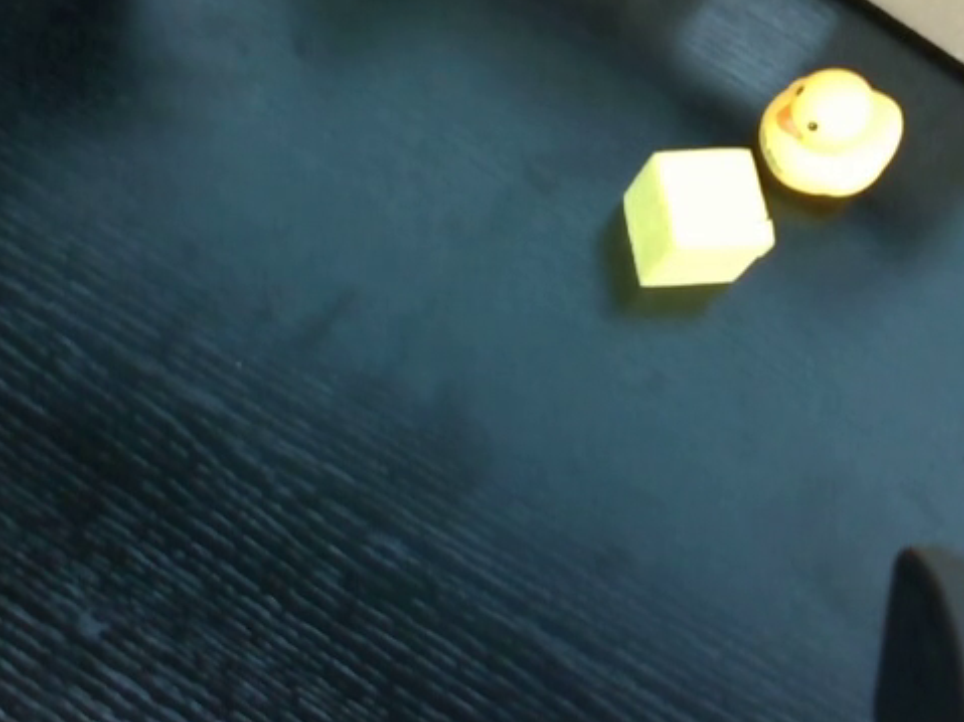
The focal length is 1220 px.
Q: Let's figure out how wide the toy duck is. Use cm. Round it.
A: 5 cm
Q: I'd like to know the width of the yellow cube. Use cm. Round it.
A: 5 cm
